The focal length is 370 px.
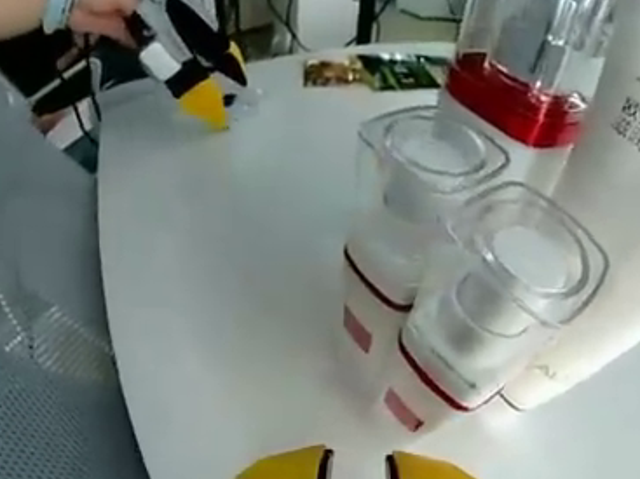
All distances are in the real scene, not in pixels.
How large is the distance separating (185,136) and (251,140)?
2.45 inches

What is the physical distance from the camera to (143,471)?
0.438 ft

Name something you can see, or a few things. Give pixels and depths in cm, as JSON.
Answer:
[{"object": "white bench", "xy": [215, 300], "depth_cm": 18.8}, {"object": "red-banded bottle", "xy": [525, 65], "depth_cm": 7.7}]

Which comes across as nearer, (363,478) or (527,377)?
(527,377)

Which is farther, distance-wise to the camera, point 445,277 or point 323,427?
point 323,427

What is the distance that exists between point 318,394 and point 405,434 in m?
0.043

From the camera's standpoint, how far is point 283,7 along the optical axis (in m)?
1.641

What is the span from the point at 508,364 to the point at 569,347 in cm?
3.7

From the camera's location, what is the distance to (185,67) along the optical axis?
10.06 inches

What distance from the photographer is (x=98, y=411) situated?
0.145 m

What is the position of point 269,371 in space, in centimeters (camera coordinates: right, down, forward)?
(-2.4, 6.1, 16.2)

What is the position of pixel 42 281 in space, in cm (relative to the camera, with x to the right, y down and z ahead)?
(-16.2, 1.8, 16.9)

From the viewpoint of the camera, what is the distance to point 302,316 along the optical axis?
0.595 ft

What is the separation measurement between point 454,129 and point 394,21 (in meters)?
3.284

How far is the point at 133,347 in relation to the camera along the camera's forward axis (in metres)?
0.170

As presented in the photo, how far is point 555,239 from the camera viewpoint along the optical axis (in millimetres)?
58

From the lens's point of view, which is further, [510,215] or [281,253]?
[281,253]

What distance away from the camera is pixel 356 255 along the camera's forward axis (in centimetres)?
10.0
